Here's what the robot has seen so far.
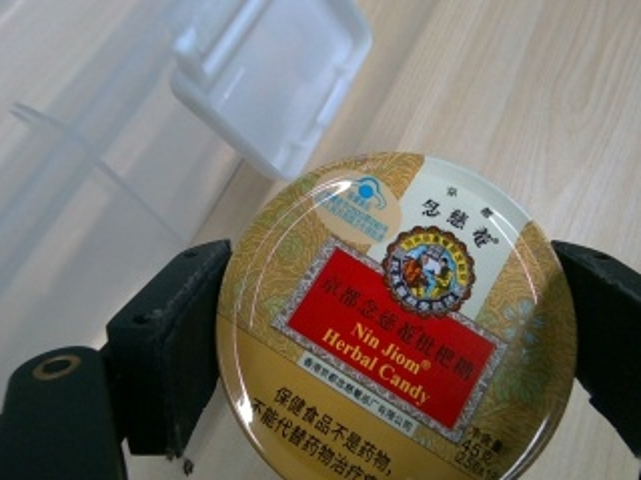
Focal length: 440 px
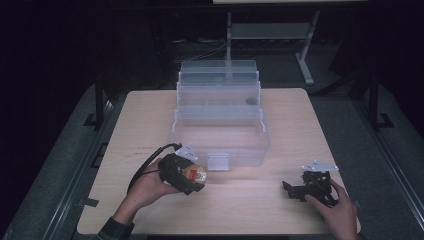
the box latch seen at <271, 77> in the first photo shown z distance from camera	13.6 cm
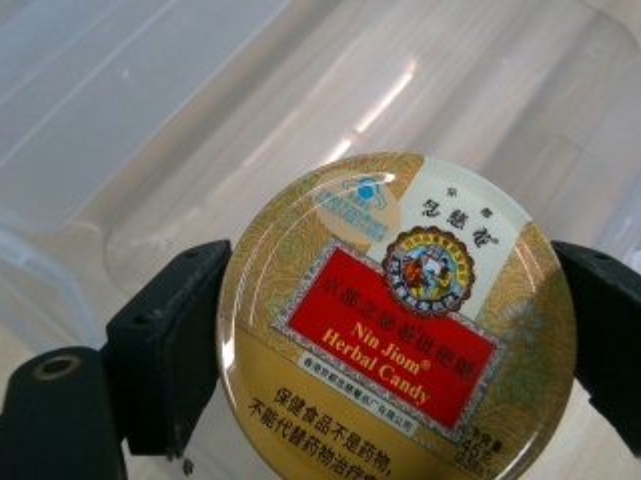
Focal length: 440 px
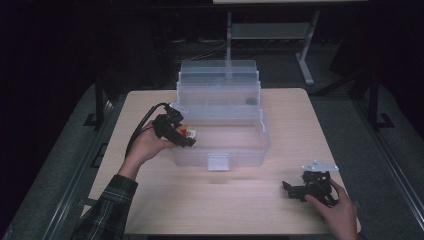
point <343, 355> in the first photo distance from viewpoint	7.8 cm
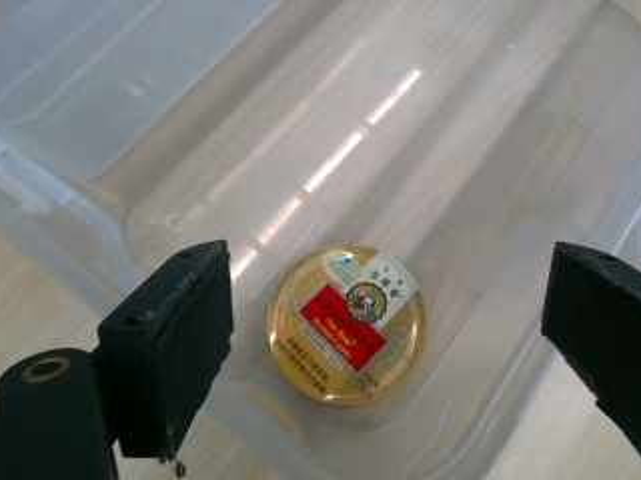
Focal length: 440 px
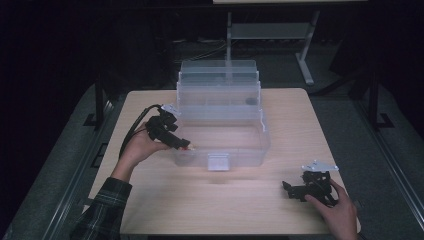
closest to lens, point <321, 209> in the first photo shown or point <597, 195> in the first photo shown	Point <321, 209> in the first photo shown
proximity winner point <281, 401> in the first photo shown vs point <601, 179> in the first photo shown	Point <281, 401> in the first photo shown
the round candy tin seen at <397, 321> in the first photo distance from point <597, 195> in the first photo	17.9 cm
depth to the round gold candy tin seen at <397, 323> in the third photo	7.8 cm
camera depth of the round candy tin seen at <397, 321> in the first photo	7.8 cm
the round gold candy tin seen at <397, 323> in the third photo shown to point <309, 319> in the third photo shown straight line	1.6 cm
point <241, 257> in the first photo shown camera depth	8.2 cm
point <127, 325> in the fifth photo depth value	6.9 cm
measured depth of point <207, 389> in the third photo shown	8.3 cm
